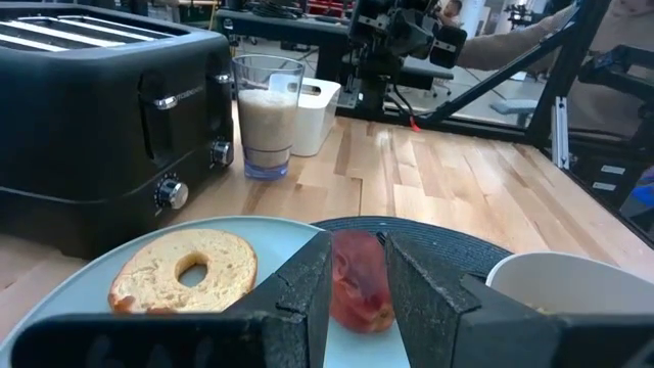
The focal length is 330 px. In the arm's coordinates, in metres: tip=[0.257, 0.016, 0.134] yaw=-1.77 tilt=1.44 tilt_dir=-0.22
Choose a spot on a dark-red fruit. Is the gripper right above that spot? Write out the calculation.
Dark-red fruit: at (360, 281)
Spot straight below the gripper: below the picture
Gap right in the picture ~ 0.020 m
Gap up in the picture ~ 0.076 m
Picture right, in the arm's axes = (cos(yaw), sin(yaw)) = (cos(-1.77), sin(-1.77)) = (-0.198, -0.980)
Picture up, in the arm's axes = (-sin(yaw), cos(yaw)) = (0.980, -0.198)
Move = gap right * picture right + gap up * picture up = 0.020 * (-0.198, -0.980) + 0.076 * (0.980, -0.198) = (0.071, -0.035) m
Target = tip + move = (0.257, 0.016) + (0.071, -0.035) = (0.328, -0.019) m
Length of the move = sqrt(0.071**2 + (-0.035)**2) = 0.079 m
Lined up (within 0.02 m)? 0.079 >= 0.02, so no
